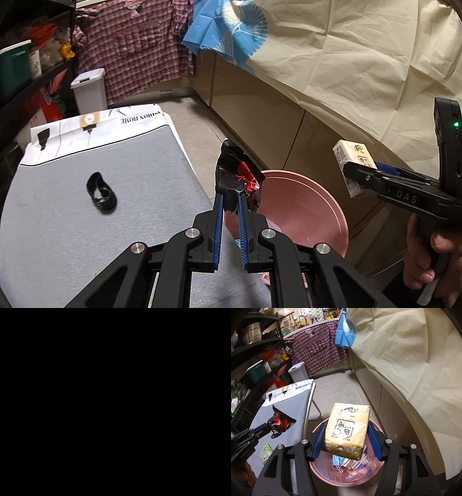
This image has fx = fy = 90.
| real distance the spot at pixel 397,398 to the tan tissue pack at 348,431 | 0.116 m |
| measured depth of the tan tissue pack at 348,431 | 0.101 m |
| distance from camera to the blue mask at 337,462 | 0.329 m |
| the spot at pixel 361,440 depth | 0.093 m |
| depth order the spot at pixel 397,398 vs the spot at pixel 303,332 - farther | The spot at pixel 303,332 |
| camera-to-spot at pixel 416,429 distance | 0.104 m |
